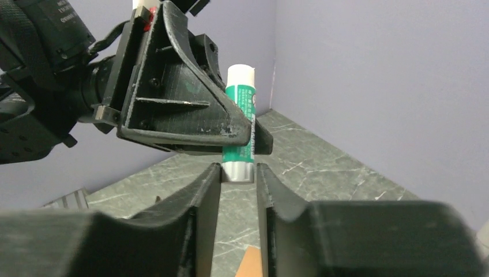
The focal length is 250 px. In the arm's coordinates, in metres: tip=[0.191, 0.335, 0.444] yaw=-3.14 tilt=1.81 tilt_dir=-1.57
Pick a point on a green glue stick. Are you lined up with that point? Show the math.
Green glue stick: pixel (238, 155)
Spot straight below the gripper: (239, 168)
Error right in the image ~ 0.000 m
Error up in the image ~ 0.000 m
Image right, in the arm's axes = (cos(yaw), sin(yaw)) = (cos(-3.14), sin(-3.14)) = (-1.000, -0.002)
Image up, in the arm's axes = (-sin(yaw), cos(yaw)) = (0.002, -1.000)
Move = error right * image right + error up * image up = 0.000 * (-1.000, -0.002) + 0.000 * (0.002, -1.000) = (0.000, 0.000) m
Target = tip + move = (0.191, 0.335) + (0.000, 0.000) = (0.191, 0.335) m
Distance to move = sqrt(0.000**2 + 0.000**2) = 0.000 m
Lined up (within 0.02 m)? 0.000 < 0.02, so yes
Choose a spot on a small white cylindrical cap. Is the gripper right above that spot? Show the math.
Small white cylindrical cap: pixel (240, 72)
Spot straight below the gripper: (239, 168)
Error right in the image ~ 0.001 m
Error up in the image ~ 0.042 m
Image right, in the arm's axes = (cos(yaw), sin(yaw)) = (cos(-3.14), sin(-3.14)) = (-1.000, -0.002)
Image up, in the arm's axes = (-sin(yaw), cos(yaw)) = (0.002, -1.000)
Move = error right * image right + error up * image up = 0.001 * (-1.000, -0.002) + 0.042 * (0.002, -1.000) = (-0.001, -0.042) m
Target = tip + move = (0.191, 0.335) + (-0.001, -0.042) = (0.190, 0.293) m
Distance to move = sqrt((-0.001)**2 + (-0.042)**2) = 0.042 m
Lined up (within 0.02 m)? 0.042 >= 0.02, so no
